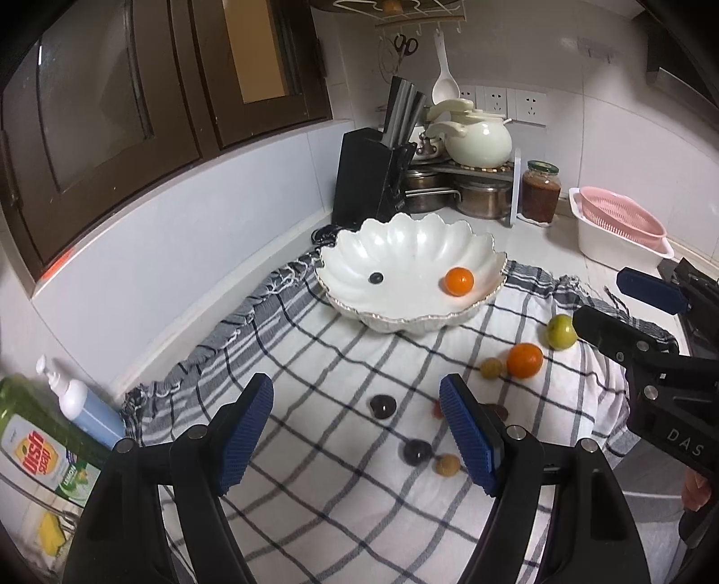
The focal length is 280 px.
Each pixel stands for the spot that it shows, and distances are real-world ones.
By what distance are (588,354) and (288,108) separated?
0.738 metres

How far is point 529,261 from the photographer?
45.0cm

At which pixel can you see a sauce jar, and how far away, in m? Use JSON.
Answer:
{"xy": [540, 191], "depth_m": 0.498}

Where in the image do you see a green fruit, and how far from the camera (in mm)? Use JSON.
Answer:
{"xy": [561, 331], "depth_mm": 277}

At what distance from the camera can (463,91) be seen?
1.726ft

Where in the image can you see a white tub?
(615, 249)

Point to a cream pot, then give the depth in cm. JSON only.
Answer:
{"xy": [481, 139], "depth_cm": 44.8}

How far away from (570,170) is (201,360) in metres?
0.933

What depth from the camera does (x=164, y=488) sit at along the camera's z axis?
0.737 feet

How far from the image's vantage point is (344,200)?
0.550 m

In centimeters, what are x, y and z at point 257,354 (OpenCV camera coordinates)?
(-14.4, 7.1, 38.0)

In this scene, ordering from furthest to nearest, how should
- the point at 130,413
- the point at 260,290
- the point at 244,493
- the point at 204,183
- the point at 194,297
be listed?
the point at 260,290 → the point at 194,297 → the point at 204,183 → the point at 130,413 → the point at 244,493

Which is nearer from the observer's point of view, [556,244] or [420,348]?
[420,348]

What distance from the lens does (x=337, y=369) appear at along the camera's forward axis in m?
0.342

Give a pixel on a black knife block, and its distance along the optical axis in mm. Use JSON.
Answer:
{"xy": [372, 179], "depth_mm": 482}

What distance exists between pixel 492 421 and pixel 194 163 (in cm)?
53.6

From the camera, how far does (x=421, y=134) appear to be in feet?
1.755

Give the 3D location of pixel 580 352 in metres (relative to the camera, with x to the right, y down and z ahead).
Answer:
(0.308, 0.065, 0.284)

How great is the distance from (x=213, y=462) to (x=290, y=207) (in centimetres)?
54.4

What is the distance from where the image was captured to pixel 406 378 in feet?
1.042

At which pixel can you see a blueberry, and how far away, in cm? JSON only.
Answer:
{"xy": [375, 279], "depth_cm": 44.3}

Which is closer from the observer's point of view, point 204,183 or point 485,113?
point 204,183

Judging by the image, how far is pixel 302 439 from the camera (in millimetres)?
276
